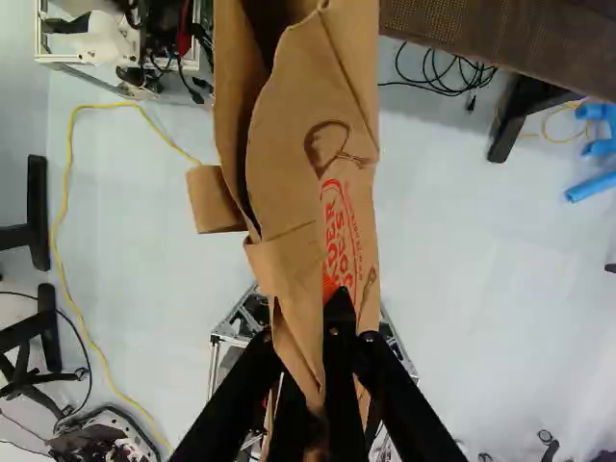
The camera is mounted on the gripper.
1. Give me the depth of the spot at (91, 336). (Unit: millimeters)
The camera is 1268 mm from the spot at (91, 336).
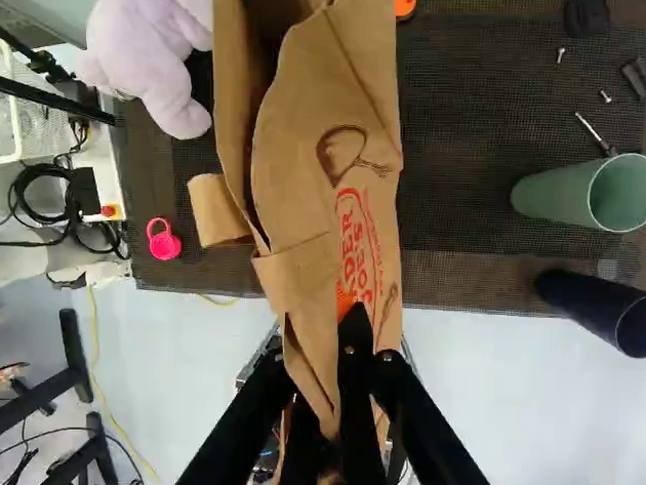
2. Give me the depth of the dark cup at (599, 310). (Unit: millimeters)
The camera is 313 mm from the dark cup at (599, 310).
